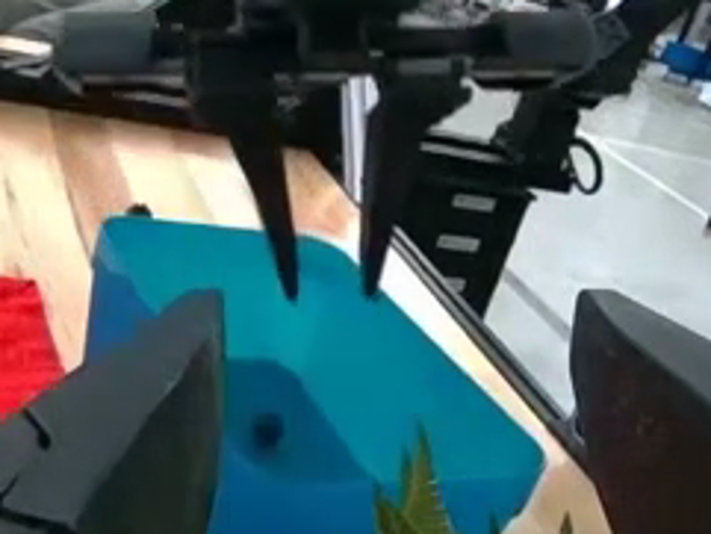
Question: What's the range from the camera to the point at column 562, row 143 in centimeters? A rough figure will do. Spell it out.
Answer: Ninety-five centimetres.

Question: How far is the point at column 237, row 36 to the point at column 464, row 255 in centimeters? A rough figure will do. Spell it out.
Answer: Sixty-five centimetres.

Question: Distance of the point at column 464, row 255 from the lens in centimeters? A rough figure will do. Spell it out.
Answer: Ninety-four centimetres.

